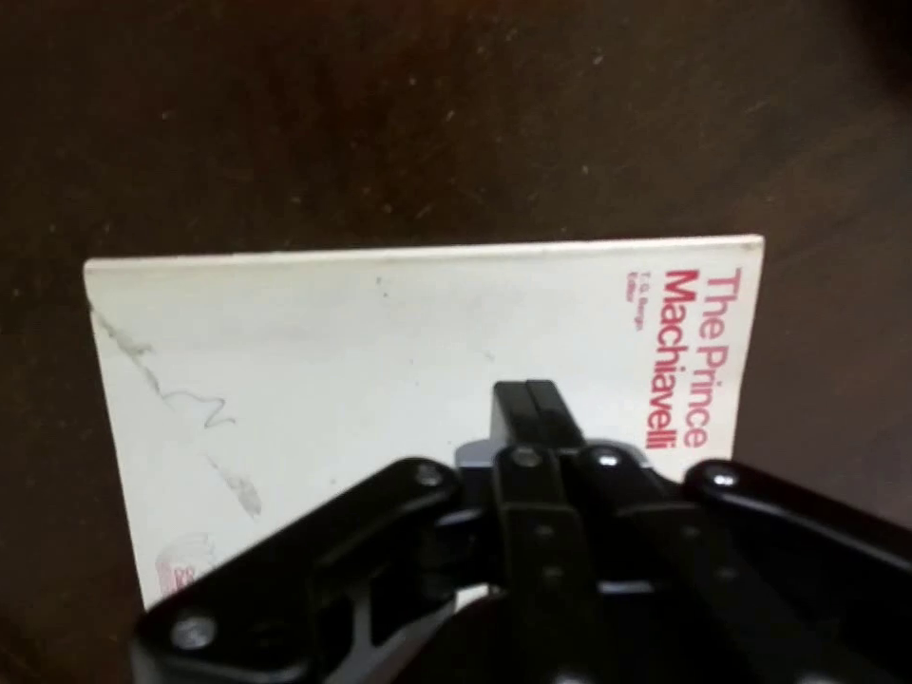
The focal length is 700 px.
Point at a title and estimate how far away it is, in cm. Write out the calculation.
Pixel: (692, 357)
Endpoints: (655, 353), (725, 362)
Size in pixels = √((725 − 655)² + (362 − 353)²) = 71 px
Physical size ≈ 2.3 cm
Distance from the camera = focal length × physical size / size in pixels = 700 × 2.3 / 71 = 22.7 cm
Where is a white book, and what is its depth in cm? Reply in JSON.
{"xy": [303, 367], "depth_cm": 20.8}
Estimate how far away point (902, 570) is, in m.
0.097
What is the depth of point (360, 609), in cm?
10.4
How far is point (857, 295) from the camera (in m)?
0.210
